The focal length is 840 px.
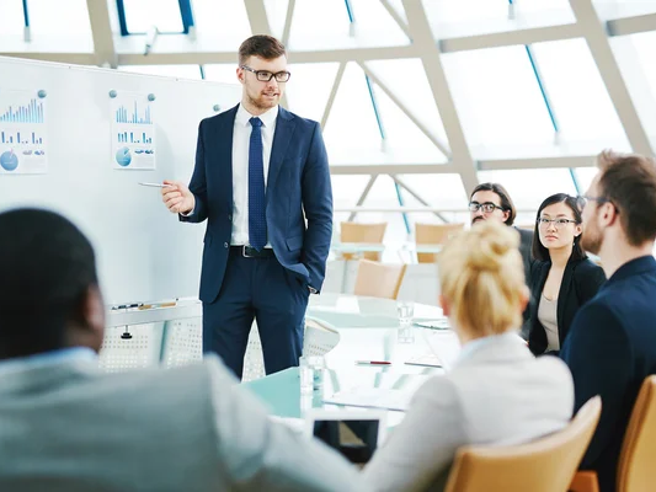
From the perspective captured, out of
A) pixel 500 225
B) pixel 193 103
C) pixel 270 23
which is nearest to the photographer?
pixel 500 225

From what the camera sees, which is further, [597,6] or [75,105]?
[597,6]

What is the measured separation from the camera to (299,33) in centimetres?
1102

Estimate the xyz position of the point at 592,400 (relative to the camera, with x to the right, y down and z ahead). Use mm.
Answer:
(586, 342, 1844)

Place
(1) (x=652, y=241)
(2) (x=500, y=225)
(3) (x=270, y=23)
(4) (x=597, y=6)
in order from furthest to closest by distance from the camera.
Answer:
(3) (x=270, y=23)
(4) (x=597, y=6)
(1) (x=652, y=241)
(2) (x=500, y=225)

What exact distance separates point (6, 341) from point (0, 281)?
8cm

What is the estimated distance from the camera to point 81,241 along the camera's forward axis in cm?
114

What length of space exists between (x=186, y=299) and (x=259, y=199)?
1.08 meters

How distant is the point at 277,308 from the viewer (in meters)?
3.38

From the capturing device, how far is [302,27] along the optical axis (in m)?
11.8

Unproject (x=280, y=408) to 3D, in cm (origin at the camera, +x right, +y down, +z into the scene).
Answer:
(-14, 48, 247)

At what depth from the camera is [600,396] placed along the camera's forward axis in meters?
2.00

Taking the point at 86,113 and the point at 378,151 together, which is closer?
the point at 86,113

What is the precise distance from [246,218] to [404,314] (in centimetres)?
89

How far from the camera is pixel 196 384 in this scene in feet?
3.46

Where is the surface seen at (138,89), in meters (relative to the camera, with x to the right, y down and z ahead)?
(-0.89, -0.74, 3.93)

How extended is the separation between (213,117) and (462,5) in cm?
750

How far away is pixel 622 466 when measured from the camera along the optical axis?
2064mm

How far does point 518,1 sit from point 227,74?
503cm

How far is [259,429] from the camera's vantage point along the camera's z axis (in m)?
1.07

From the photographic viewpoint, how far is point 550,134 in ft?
36.9

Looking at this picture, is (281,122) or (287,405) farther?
(281,122)

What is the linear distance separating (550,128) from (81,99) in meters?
9.16
